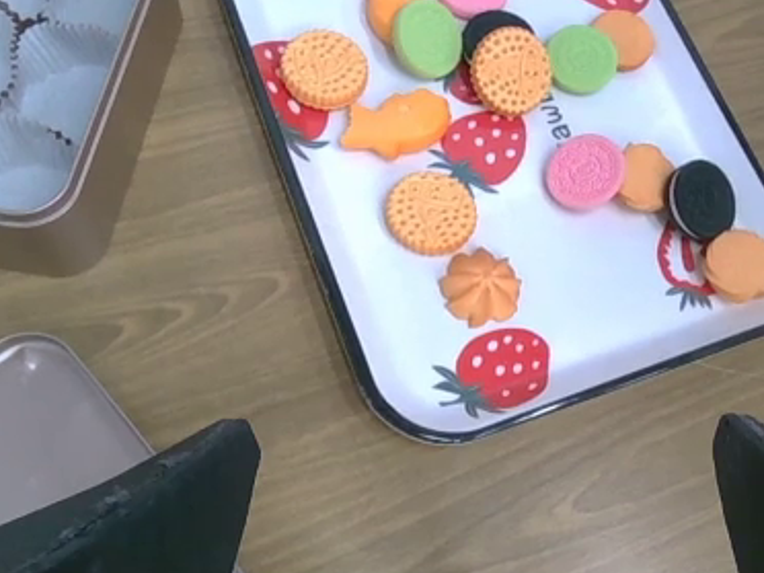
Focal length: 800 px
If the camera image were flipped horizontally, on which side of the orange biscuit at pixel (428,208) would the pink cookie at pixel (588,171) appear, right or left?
Left.

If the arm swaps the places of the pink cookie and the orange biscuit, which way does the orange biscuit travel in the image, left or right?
Right.

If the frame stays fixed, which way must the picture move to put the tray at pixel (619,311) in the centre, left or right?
Left.

